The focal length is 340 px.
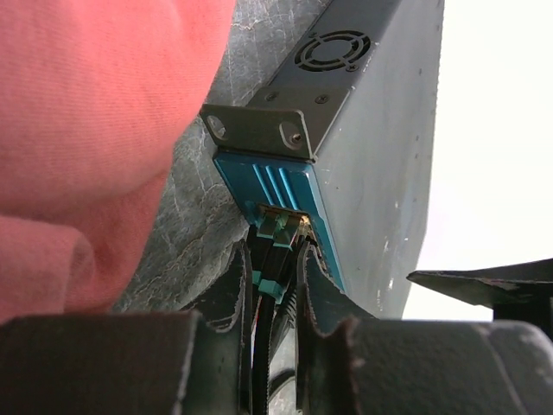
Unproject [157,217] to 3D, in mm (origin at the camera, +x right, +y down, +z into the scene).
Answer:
(-43, 3, 118)

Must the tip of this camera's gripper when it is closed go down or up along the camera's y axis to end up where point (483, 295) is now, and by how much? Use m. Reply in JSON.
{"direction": "down", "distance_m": 0.046}

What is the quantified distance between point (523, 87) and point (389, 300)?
0.302m

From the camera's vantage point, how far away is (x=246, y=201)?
15.3cm

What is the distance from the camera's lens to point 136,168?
0.248 feet

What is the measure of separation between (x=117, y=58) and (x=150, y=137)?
17mm

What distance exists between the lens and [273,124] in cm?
11.3

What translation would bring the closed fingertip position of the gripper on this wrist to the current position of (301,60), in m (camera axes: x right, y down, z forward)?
(0.012, -0.091, 0.016)

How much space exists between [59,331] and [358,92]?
140 mm

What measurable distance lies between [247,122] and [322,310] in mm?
70

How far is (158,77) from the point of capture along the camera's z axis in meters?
0.078

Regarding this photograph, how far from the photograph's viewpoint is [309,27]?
0.614 feet

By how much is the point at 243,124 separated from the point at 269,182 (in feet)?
0.080

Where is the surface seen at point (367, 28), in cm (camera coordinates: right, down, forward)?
(4.4, -9.1, 17.0)

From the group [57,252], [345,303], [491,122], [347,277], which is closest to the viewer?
[57,252]

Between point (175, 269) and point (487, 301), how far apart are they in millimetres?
241

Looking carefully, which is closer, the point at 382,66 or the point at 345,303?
the point at 345,303

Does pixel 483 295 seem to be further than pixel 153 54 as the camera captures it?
Yes

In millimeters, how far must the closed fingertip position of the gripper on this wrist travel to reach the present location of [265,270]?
39

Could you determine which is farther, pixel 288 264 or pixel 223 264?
pixel 223 264

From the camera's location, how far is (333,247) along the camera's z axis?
0.515ft

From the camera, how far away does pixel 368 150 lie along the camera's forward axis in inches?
6.92

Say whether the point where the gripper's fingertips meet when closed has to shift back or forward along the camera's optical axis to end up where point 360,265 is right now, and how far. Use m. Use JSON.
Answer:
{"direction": "forward", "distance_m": 0.062}

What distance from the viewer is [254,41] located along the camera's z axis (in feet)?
0.483

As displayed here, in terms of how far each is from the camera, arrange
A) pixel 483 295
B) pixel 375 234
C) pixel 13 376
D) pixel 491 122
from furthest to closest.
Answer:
pixel 491 122, pixel 483 295, pixel 375 234, pixel 13 376

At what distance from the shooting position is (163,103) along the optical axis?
7.9cm

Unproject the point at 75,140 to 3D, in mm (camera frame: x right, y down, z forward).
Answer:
(-36, -12, 58)
